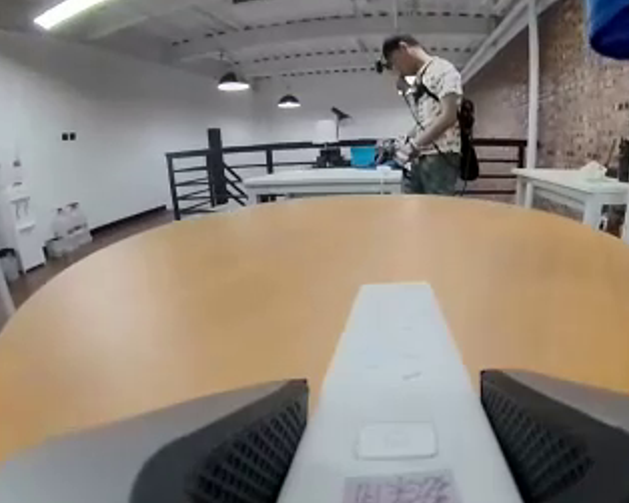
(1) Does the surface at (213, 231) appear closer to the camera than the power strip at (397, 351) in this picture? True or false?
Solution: false
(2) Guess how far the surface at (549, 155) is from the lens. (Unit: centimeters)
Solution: Roughly 225.7 cm from the viewpoint.
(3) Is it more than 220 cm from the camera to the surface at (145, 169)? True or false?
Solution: true
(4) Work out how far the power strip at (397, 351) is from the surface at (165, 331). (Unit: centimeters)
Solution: Straight line: 27.7 cm.
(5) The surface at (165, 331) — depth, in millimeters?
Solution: 307 mm, roughly.
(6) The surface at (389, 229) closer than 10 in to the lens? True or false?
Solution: false
